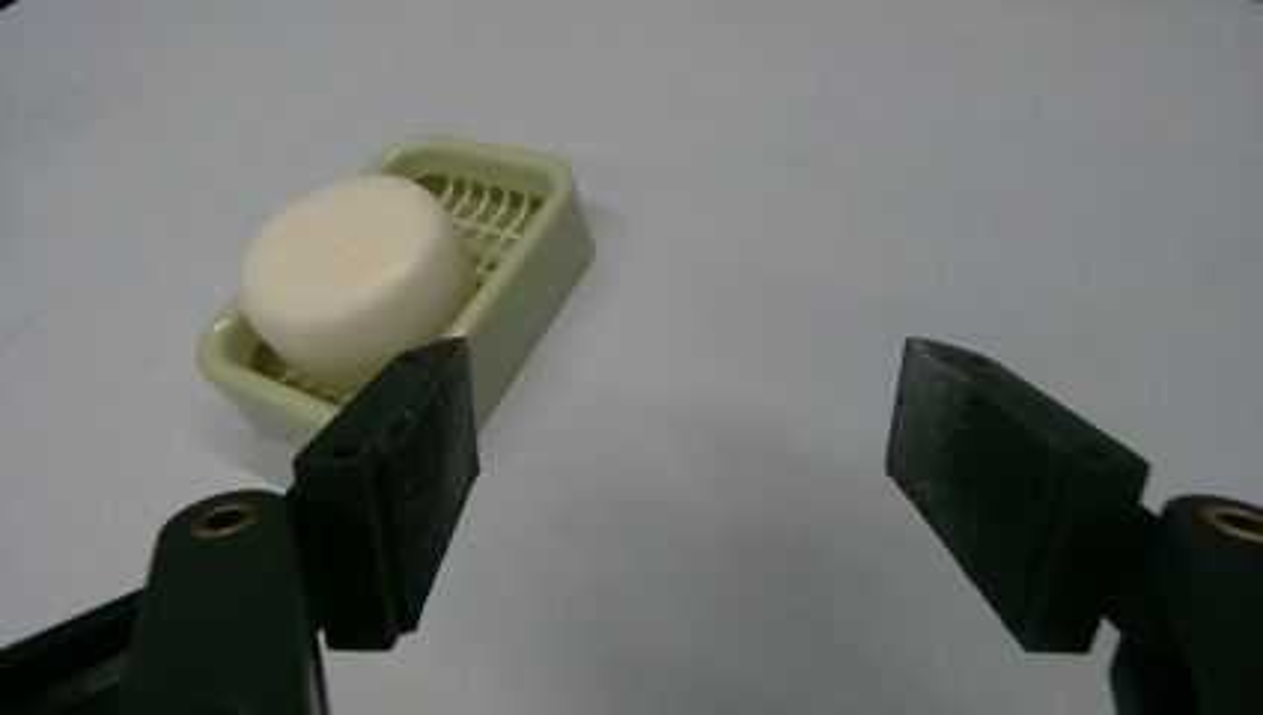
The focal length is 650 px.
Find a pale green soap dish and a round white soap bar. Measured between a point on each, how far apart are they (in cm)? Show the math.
Pale green soap dish: pixel (501, 186), depth ≈ 24.1 cm
Round white soap bar: pixel (355, 266), depth ≈ 17.8 cm
Difference across the image ≈ 4.8 cm
Depth difference = 24.1 − 17.8 = 6.3 cm
Total distance = √(difference across the image² + depth difference²) = √(4.8² + 6.3²) = 7.9 cm
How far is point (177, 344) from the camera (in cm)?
24.6
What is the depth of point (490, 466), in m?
0.196
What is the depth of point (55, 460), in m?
0.220
